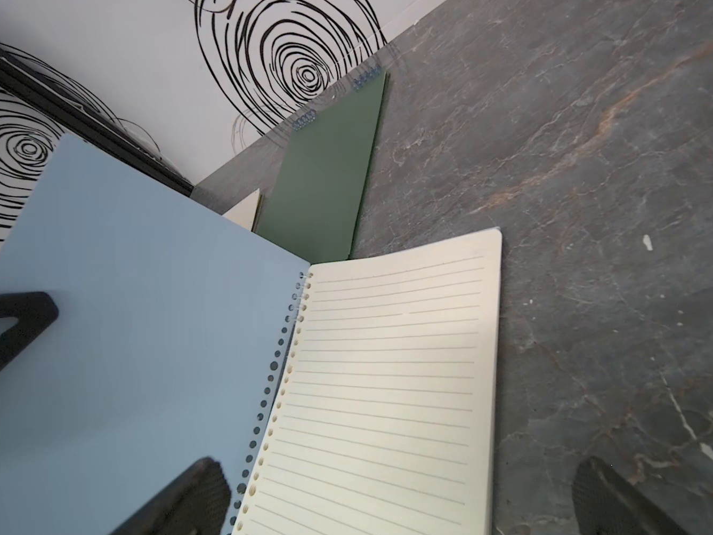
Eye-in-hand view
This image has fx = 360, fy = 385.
If one person said the light blue notebook seen at [138, 389] is left of the cream notebook seen at [365, 509] and another said the cream notebook seen at [365, 509] is left of the light blue notebook seen at [138, 389], which claim would be wrong, the first claim or the second claim?
the second claim
If you counted objects on each side of the photo's vertical midline, which side's count, right or left, would include the light blue notebook seen at [138, 389]?
left
